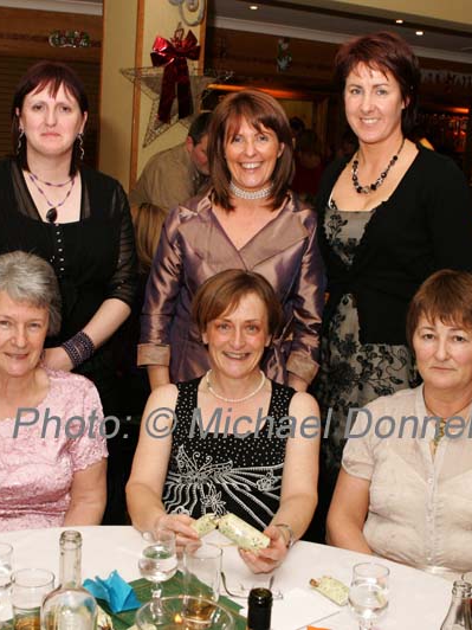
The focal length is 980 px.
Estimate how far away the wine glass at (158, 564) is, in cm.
187.3
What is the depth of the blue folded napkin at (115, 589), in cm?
182.5
